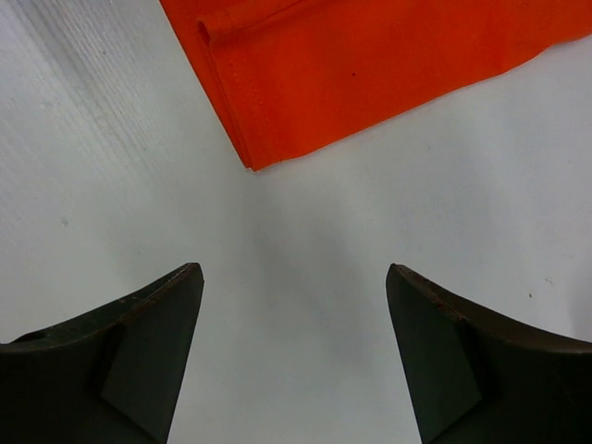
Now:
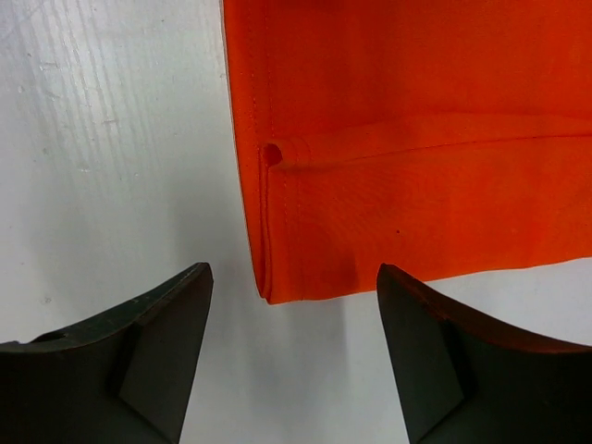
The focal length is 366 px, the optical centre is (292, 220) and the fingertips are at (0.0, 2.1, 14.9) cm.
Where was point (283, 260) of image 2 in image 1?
[252, 126]
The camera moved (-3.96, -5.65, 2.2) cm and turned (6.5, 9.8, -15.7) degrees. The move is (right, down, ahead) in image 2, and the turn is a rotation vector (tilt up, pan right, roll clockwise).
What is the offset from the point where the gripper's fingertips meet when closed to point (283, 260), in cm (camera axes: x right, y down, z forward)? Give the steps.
Match in image 1: (252, 126)
Lens distortion: small
Corrected for the turn = (252, 126) rotated by (-6.5, -9.8, 15.7) degrees = (211, 151)
Parallax in y = 151 - 260 = -109 px
Pixels from centre = 151 - 220 = -69 px
Depth = (focal length × move down - pixels from centre × move ahead) / parallax = (366 × (-5.65) - (-69) × 2.2) / (-109) = (-2067.9 - (-151.8)) / (-109) = -1916.1 / (-109) = 17.6 cm
Right of the camera = (x - centre x) × depth / focal length = (283 - 292) × 17.6 / 366 = -0.4 cm
Down from the camera = (y - centre y) × depth / focal length = (260 - 220) × 17.6 / 366 = 1.9 cm
Offset = (right, down, depth) - fingertips = (-0.4, 1.9, 17.6) - (0.0, 2.1, 14.9) = (-0.4, -0.2, 2.7) cm
Between the fingers? no
